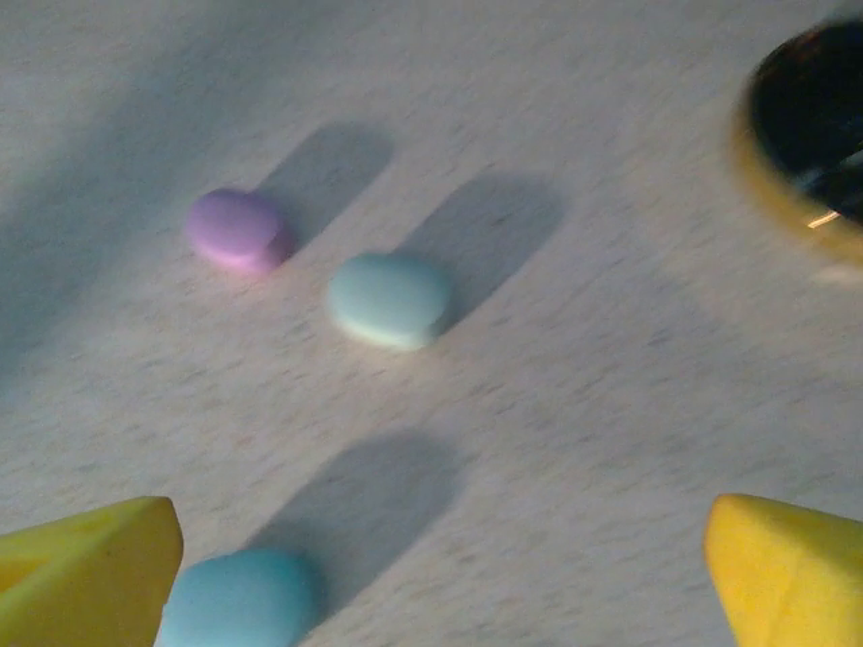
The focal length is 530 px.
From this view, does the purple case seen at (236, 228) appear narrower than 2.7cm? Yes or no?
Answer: no
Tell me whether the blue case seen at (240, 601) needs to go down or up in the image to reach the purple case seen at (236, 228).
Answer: up
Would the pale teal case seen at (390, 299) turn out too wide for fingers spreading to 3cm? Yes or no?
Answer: yes
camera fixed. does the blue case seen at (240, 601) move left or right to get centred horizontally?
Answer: right
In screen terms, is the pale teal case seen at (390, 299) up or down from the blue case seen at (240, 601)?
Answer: up
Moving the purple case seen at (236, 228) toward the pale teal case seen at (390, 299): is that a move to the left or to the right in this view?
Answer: right
